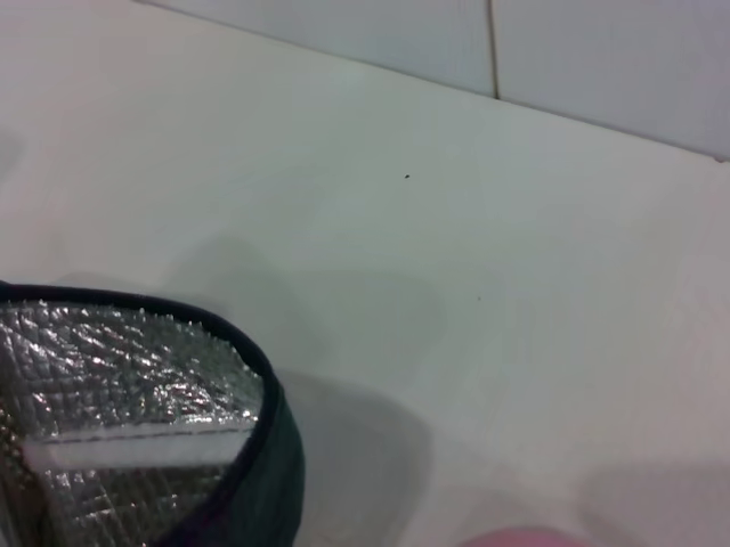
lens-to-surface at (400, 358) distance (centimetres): 28.6
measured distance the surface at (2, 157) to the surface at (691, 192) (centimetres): 39.5
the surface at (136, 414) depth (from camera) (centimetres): 20.5
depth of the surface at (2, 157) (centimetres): 43.5
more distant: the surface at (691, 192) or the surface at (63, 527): surface at (691, 192)
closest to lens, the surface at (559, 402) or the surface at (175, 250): surface at (559, 402)
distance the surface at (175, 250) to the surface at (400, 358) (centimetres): 13.9
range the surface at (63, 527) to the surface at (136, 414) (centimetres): 4.3
